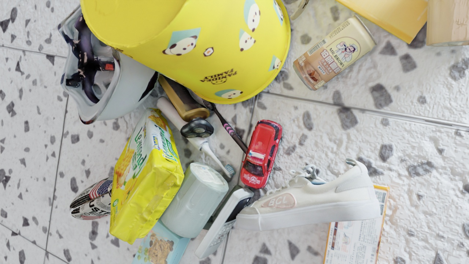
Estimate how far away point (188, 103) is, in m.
0.61
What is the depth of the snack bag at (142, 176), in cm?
61.7
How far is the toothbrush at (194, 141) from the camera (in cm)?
65.0
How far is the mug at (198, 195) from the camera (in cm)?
59.3
